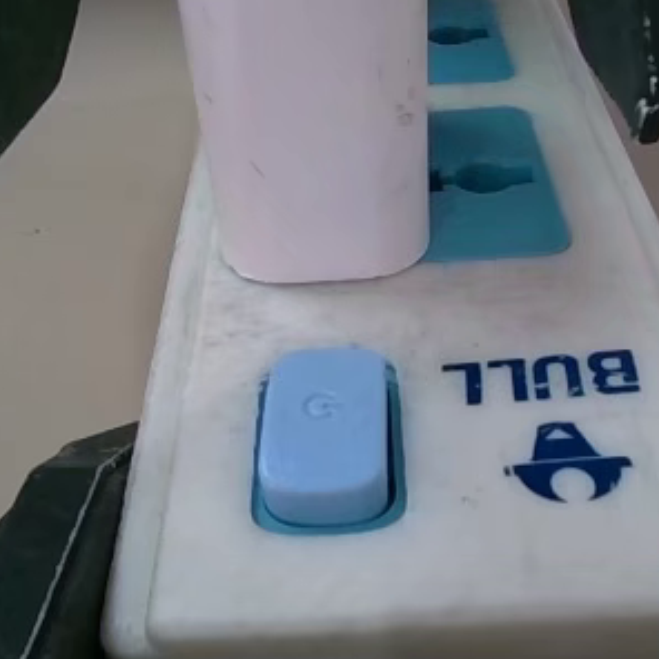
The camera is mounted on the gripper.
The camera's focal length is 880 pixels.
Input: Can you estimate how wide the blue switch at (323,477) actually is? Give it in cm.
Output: 1.1 centimeters
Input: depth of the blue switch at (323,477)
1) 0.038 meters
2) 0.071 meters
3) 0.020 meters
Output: 2) 0.071 meters
